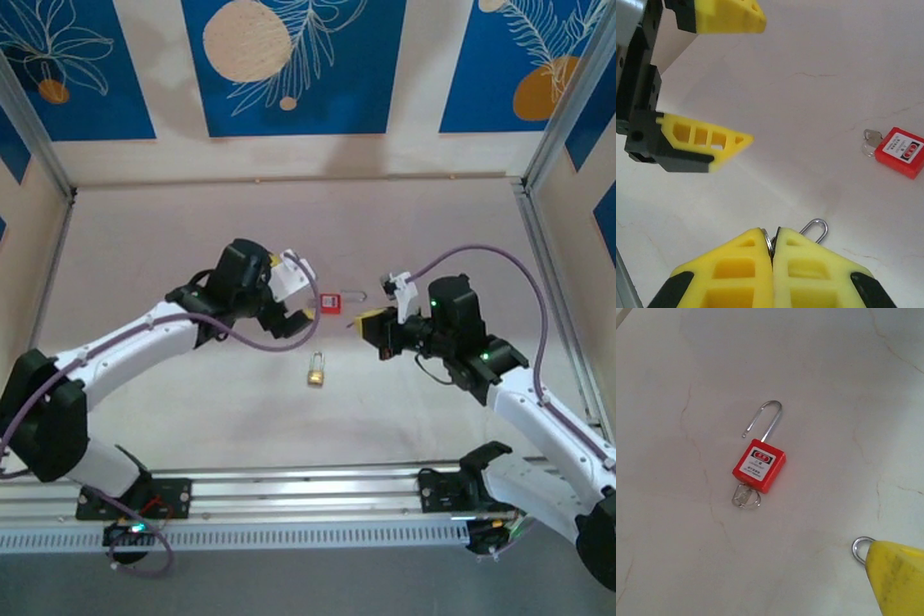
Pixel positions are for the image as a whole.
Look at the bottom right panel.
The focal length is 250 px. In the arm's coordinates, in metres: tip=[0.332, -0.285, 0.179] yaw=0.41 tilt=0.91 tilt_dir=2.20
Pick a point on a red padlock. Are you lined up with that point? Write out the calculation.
Red padlock: at (760, 465)
Going straight down, the gripper lands at: (785, 568)
Error right in the picture ~ -0.014 m
Error up in the picture ~ 0.096 m
Picture right, in the arm's axes = (cos(yaw), sin(yaw)) = (cos(0.41), sin(0.41)) = (0.917, 0.399)
Picture up, in the arm's axes = (-sin(yaw), cos(yaw)) = (-0.399, 0.917)
Move = error right * picture right + error up * picture up = -0.014 * (0.917, 0.399) + 0.096 * (-0.399, 0.917) = (-0.051, 0.082) m
Goal = tip + move = (0.332, -0.285) + (-0.051, 0.082) = (0.281, -0.203) m
Length of the move = sqrt((-0.051)**2 + 0.082**2) = 0.097 m
Lined up (within 0.02 m)? 0.097 >= 0.02, so no
